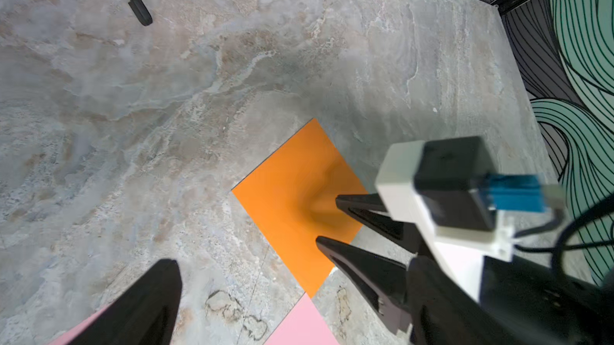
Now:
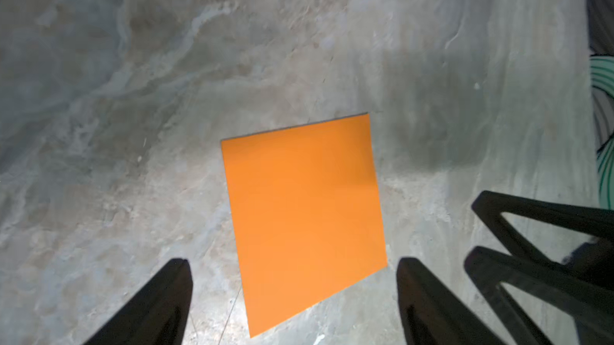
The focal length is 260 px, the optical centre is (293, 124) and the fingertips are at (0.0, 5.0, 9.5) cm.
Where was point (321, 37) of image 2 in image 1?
[323, 72]
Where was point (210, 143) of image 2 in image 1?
[261, 124]
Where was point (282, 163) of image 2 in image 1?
[303, 142]
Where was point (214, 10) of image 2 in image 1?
[263, 55]
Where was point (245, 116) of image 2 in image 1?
[280, 111]
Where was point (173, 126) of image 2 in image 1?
[241, 112]
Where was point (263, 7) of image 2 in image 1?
[289, 54]
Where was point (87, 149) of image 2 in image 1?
[199, 119]
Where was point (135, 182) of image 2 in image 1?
[221, 140]
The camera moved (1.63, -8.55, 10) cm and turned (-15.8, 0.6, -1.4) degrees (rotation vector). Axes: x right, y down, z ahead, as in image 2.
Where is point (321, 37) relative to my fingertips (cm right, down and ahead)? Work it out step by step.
In image 1: (323, 72)
Lens distortion: small
Corrected for the turn = (323, 72) rotated by (15.8, -0.6, 1.4) degrees = (325, -8)
Shift in y = -8 − 37 = -45 px
Pixels from centre = -8 − 124 = -132 px
Depth = (focal length × move down − pixels from centre × move ahead) ÷ shift = (260 × (-8.55) − (-132) × 10) ÷ (-45) = (-2223 − (-1320)) ÷ (-45) = -903 ÷ (-45) = 20.1 cm
Right of the camera ≈ 2.2 cm
Down from the camera ≈ -6.2 cm
From the fingertips = (right, down, depth) − fingertips = (2.2, -6.2, 20.1) − (0.0, 5.0, 9.5) = (2.2, -11.2, 10.6) cm
Between the fingers? no
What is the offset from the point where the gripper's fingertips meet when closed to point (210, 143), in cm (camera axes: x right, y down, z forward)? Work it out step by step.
In image 1: (261, 124)
Lens distortion: small
Corrected for the turn = (261, 124) rotated by (15.8, -0.6, 1.4) degrees = (258, 50)
Shift in y = 50 − 143 = -93 px
Pixels from centre = 50 − 124 = -74 px
Depth = (focal length × move down − pixels from centre × move ahead) ÷ shift = (260 × (-8.55) − (-74) × 10) ÷ (-93) = (-2223 − (-740)) ÷ (-93) = -1483 ÷ (-93) = 15.9 cm
Right of the camera = (x − centre x) × depth ÷ focal length = (210 − 293) × 15.9 ÷ 260 = -5.1 cm
Down from the camera = (y − centre y) × depth ÷ focal length = (143 − 124) × 15.9 ÷ 260 = 1.2 cm
From the fingertips = (right, down, depth) − fingertips = (-5.1, 1.2, 15.9) − (0.0, 5.0, 9.5) = (-5.1, -3.8, 6.4) cm
Between the fingers? no
